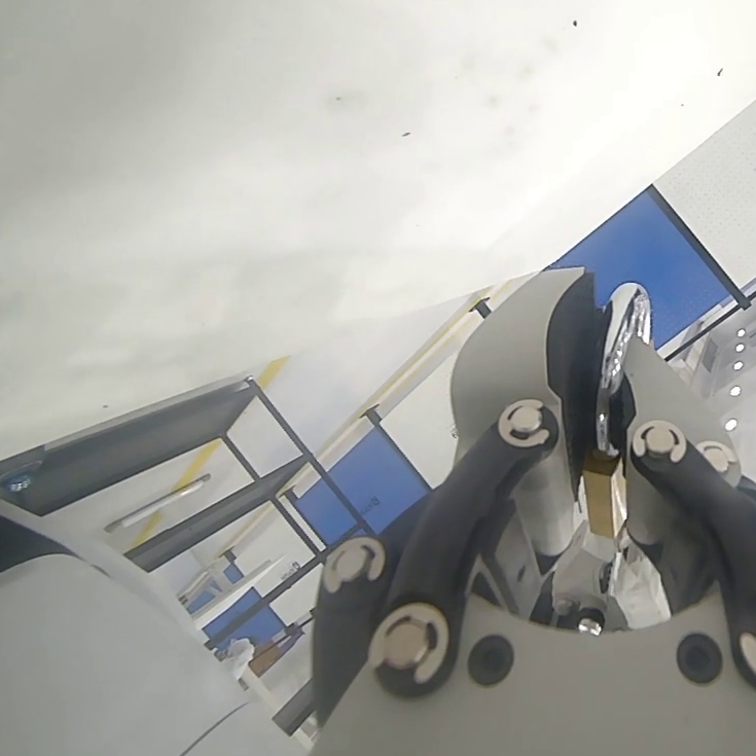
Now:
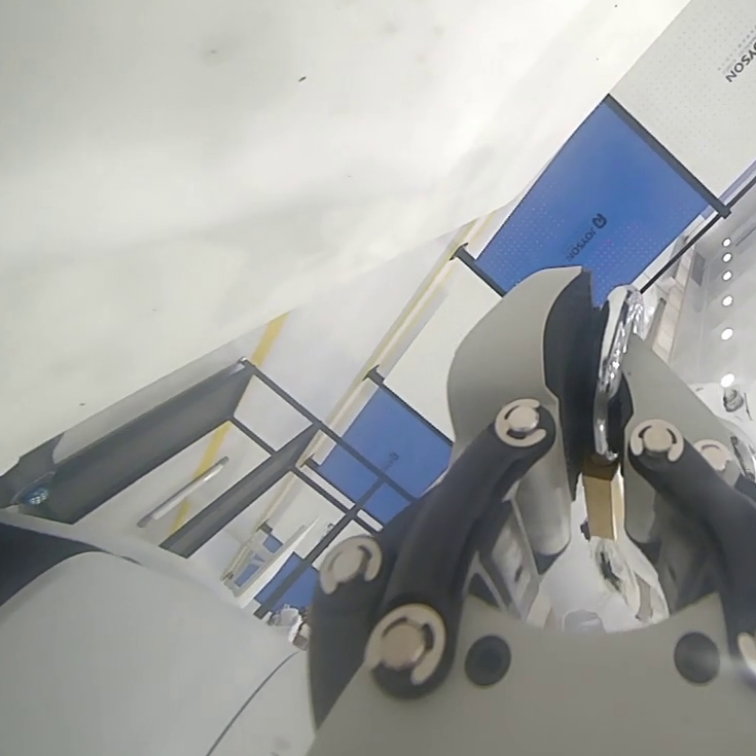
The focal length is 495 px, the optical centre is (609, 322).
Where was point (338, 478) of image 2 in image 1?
[314, 516]
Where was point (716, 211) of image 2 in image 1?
[736, 301]
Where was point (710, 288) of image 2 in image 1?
[719, 376]
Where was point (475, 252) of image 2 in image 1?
[493, 306]
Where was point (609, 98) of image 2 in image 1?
[651, 187]
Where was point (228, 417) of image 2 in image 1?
[221, 434]
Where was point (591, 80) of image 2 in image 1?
[646, 167]
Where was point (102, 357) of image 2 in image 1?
[142, 363]
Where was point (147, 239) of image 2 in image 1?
[224, 258]
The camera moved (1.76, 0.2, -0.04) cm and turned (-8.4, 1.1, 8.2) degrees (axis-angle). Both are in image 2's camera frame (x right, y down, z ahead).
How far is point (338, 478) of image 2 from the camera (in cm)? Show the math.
Same point in image 1: (314, 516)
Lens distortion: too large to triangulate
Depth ≈ 484.1 cm
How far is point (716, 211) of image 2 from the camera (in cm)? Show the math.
Same point in image 1: (736, 301)
Lens distortion: small
Corrected for the turn = (736, 301) rotated by (8.4, -1.1, -8.2) degrees = (719, 210)
Parallax in x = 719 − 716 = 3 px, too small to triangulate
Depth ≈ 315.0 cm
